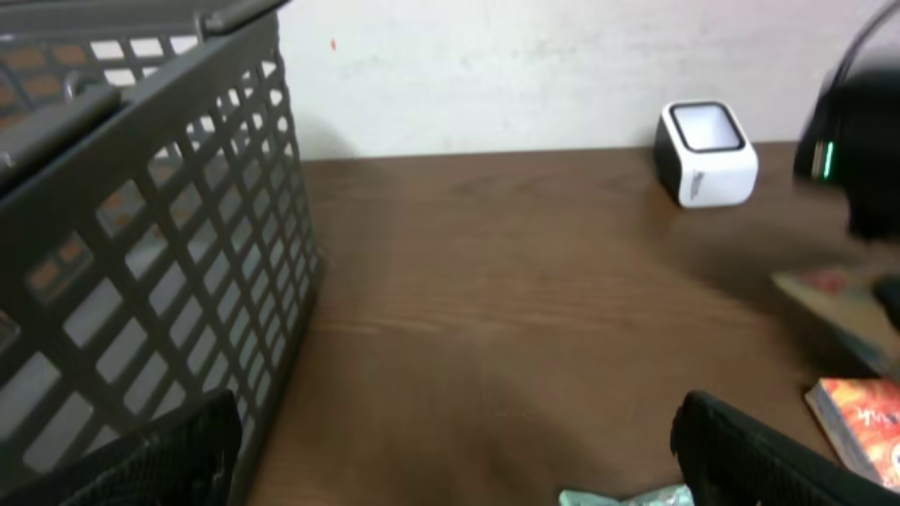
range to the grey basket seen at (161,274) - 204 millimetres
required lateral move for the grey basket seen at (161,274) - left
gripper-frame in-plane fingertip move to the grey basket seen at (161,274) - left: 132 millimetres / down: 26 millimetres
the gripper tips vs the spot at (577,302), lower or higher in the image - lower
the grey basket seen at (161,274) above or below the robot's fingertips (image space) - above
